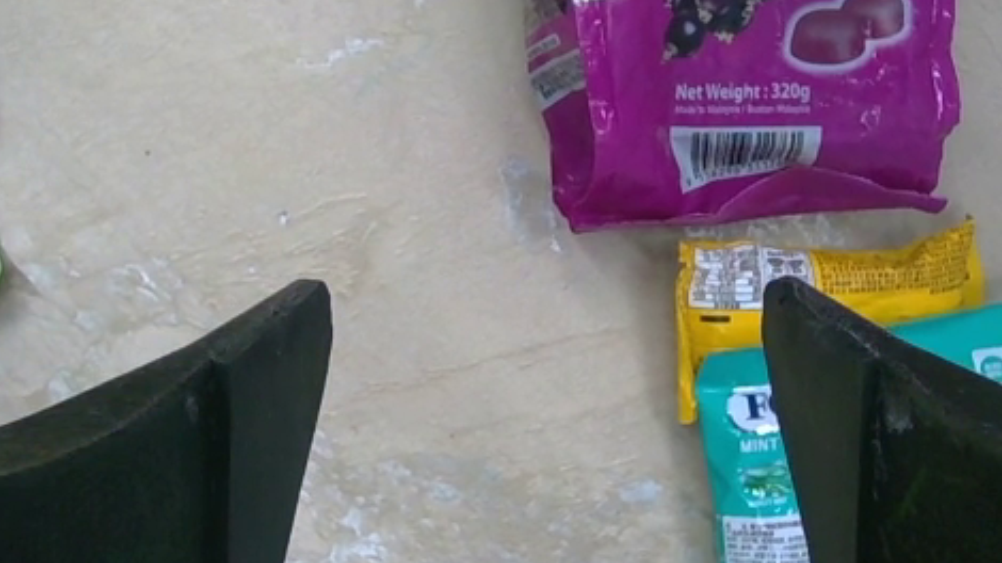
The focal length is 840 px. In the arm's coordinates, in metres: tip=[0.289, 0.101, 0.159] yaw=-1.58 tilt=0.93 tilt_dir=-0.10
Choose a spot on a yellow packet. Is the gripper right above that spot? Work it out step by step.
Yellow packet: pixel (928, 278)
Spot straight below the gripper: (496, 264)
Error right in the picture ≈ 0.150 m
Error up in the picture ≈ -0.005 m
Picture right, in the arm's axes = (cos(yaw), sin(yaw)) = (cos(-1.58), sin(-1.58)) = (-0.009, -1.000)
Picture up, in the arm's axes = (-sin(yaw), cos(yaw)) = (1.000, -0.009)
Move = error right × picture right + error up × picture up = 0.150 × (-0.009, -1.000) + (-0.005) × (1.000, -0.009) = (-0.006, -0.150) m
Target = tip + move = (0.289, 0.101) + (-0.006, -0.150) = (0.283, -0.049) m
Length of the move = √((-0.006)² + (-0.150)²) = 0.150 m
Lined up (within 0.02 m)? 0.150 ≥ 0.02, so no
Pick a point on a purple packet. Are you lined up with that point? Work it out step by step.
Purple packet: pixel (742, 28)
Spot straight below the gripper: (496, 264)
Error right in the picture ≈ 0.071 m
Error up in the picture ≈ 0.073 m
Picture right, in the arm's axes = (cos(yaw), sin(yaw)) = (cos(-1.58), sin(-1.58)) = (-0.009, -1.000)
Picture up, in the arm's axes = (-sin(yaw), cos(yaw)) = (1.000, -0.009)
Move = error right × picture right + error up × picture up = 0.071 × (-0.009, -1.000) + 0.073 × (1.000, -0.009) = (0.072, -0.072) m
Target = tip + move = (0.289, 0.101) + (0.072, -0.072) = (0.361, 0.029) m
Length of the move = √(0.072² + (-0.072)²) = 0.102 m
Lined up (within 0.02 m)? 0.102 ≥ 0.02, so no
